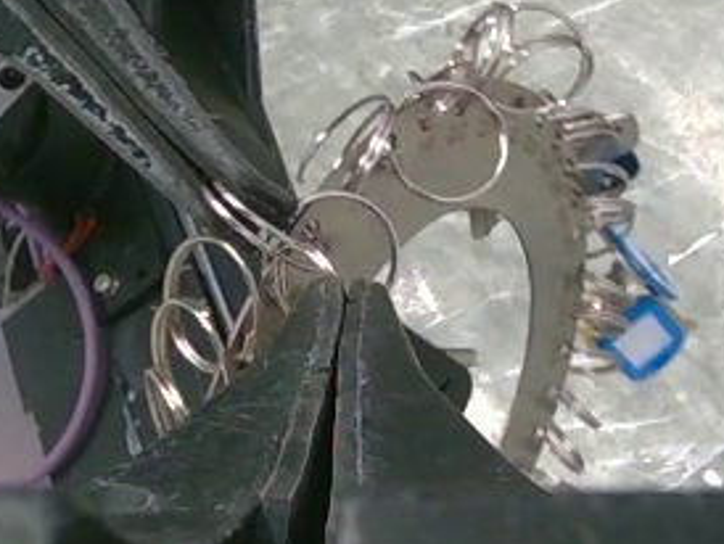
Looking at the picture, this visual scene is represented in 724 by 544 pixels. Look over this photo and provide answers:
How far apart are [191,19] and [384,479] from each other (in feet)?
0.45

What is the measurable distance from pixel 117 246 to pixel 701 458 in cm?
33.3

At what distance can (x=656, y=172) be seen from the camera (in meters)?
0.46

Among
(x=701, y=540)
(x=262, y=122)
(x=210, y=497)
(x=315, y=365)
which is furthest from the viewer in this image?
(x=262, y=122)

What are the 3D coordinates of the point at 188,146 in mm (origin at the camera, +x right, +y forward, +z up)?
(-27, 159, 19)

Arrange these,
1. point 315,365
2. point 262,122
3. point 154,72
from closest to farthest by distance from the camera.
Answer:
1. point 315,365
2. point 154,72
3. point 262,122

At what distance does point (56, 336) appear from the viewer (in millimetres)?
590

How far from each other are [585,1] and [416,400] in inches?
17.49

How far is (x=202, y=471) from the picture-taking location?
83mm

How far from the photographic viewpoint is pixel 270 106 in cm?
58.2

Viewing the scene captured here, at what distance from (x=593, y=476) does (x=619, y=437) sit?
19 mm

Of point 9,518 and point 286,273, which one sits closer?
point 9,518

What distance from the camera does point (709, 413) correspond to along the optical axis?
0.41 m

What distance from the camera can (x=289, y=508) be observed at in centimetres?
7.5

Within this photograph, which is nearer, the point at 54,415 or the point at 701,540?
the point at 701,540

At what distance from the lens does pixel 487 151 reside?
0.17m

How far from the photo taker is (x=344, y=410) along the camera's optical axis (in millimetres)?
97

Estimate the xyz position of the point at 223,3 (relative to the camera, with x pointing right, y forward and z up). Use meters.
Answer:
(-0.027, 0.200, 0.052)

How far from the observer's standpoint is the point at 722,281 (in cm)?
42.8

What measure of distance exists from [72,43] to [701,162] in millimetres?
348

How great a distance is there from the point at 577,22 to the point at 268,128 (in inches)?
14.28

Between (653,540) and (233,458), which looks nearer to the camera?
(653,540)

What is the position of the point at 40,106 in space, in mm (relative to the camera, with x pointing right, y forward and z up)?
(-172, 554, 89)
